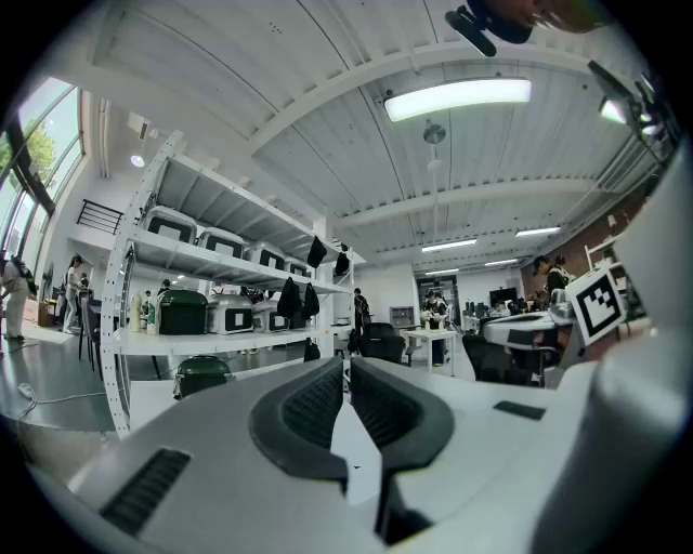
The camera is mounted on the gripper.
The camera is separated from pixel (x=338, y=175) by 2.00 meters.
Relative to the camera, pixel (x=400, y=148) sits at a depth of 1.55 meters.
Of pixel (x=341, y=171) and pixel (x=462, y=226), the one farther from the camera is pixel (x=462, y=226).
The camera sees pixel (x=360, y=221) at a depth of 2.82 meters.
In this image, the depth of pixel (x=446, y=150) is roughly 1.48 meters.
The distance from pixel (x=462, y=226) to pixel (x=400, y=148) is 2.58 meters.
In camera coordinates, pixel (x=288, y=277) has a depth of 1.08 meters.
